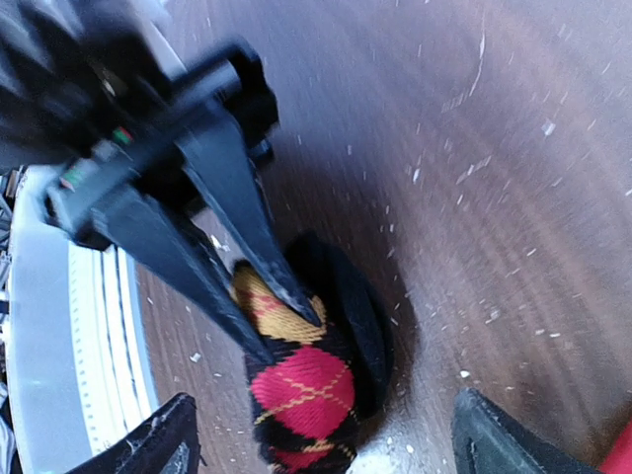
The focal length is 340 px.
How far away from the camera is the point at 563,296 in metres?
0.110

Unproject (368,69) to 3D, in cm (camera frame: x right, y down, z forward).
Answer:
(2.9, -9.8, 18.2)

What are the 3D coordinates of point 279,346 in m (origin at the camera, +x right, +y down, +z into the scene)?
(-0.014, 0.038, 0.109)

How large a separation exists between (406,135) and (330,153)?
43 mm

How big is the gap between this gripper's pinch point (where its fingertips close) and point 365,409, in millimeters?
40

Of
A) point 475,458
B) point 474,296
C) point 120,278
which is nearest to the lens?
point 475,458

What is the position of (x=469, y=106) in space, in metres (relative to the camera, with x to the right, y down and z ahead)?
(0.074, -0.064, 0.148)

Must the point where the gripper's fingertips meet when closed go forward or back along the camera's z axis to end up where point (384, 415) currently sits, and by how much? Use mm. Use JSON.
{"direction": "forward", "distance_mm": 41}

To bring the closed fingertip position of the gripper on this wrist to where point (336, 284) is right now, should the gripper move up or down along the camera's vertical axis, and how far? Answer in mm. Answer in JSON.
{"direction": "up", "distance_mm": 35}

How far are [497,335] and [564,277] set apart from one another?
0.037 meters

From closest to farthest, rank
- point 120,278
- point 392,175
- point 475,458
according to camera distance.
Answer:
point 475,458, point 392,175, point 120,278

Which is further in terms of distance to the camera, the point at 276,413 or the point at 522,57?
the point at 522,57

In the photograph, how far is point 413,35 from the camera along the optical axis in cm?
17.4

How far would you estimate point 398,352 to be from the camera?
0.138m

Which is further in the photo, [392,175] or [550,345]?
[392,175]

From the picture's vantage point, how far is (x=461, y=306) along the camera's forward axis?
0.428 ft

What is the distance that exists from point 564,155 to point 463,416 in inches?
4.65

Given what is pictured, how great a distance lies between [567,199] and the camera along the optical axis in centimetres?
11.7

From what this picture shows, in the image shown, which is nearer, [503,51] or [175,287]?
[175,287]

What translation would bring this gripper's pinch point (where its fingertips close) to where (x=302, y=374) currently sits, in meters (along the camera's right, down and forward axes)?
(-0.008, -0.008, 0.014)

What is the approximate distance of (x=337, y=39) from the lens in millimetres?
201

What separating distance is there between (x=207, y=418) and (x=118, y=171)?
0.156m

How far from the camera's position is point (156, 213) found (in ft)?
0.318

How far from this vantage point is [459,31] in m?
0.160

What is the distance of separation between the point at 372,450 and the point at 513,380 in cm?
7.0

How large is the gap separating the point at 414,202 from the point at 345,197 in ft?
0.118

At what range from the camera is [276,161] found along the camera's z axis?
19.8 centimetres
